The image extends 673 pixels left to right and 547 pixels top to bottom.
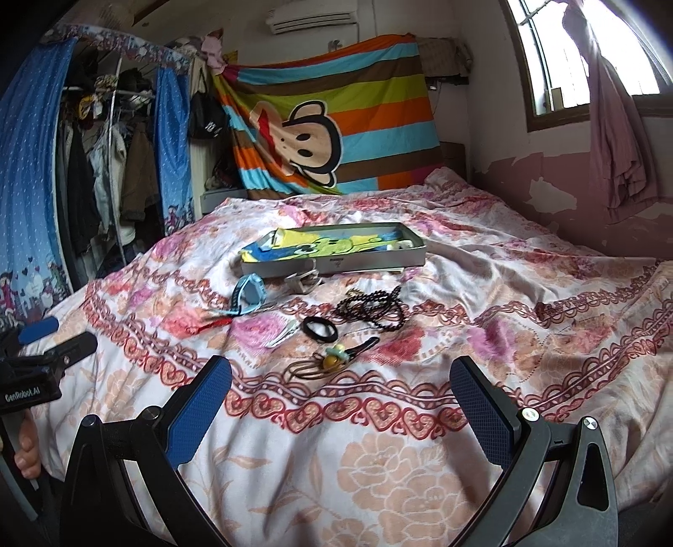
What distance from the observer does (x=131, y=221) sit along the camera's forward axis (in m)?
1.002

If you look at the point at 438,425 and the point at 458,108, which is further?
the point at 458,108

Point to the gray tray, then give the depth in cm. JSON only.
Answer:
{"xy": [337, 264], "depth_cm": 45.4}

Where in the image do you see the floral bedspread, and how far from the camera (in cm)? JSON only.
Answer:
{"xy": [379, 463], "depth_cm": 13.8}

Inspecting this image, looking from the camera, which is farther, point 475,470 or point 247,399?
point 247,399

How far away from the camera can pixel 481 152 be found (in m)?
1.479

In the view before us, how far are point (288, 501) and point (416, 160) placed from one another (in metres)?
1.941

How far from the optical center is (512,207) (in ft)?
3.774

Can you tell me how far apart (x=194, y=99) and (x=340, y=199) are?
121.9 cm

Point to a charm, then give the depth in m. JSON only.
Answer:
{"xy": [326, 362], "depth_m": 0.250}

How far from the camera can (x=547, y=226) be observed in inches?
33.17

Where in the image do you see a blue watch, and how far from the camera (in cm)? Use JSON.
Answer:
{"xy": [248, 295], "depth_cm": 41.2}

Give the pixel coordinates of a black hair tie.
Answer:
[321,328]

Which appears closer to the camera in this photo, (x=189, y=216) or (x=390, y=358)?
(x=390, y=358)

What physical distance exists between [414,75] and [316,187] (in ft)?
3.911

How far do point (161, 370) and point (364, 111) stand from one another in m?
1.923

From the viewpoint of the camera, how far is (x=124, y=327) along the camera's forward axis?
246 mm

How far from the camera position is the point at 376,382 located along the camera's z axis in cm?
19.9

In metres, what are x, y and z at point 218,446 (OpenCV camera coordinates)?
(-0.085, 0.117, 0.144)

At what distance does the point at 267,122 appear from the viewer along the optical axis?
1.557 meters

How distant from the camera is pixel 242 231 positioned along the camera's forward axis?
0.658 m

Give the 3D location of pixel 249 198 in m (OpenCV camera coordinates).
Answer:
(-0.523, -0.506, 1.414)
